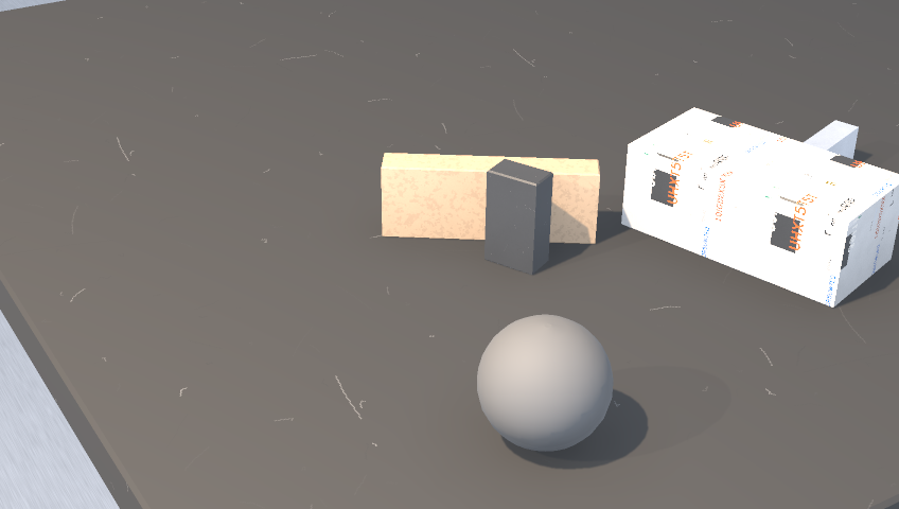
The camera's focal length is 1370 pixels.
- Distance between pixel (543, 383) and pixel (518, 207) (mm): 162
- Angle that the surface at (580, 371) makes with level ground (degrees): 50
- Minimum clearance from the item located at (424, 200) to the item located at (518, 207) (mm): 5
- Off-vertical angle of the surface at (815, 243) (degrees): 0
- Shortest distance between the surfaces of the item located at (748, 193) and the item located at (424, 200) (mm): 16
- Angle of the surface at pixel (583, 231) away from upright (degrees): 0
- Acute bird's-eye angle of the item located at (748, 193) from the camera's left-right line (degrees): 41
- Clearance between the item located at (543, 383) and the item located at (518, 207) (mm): 105
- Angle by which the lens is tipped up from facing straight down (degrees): 60
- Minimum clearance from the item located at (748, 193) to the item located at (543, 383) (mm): 149
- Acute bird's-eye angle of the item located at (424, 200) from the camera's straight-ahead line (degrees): 87
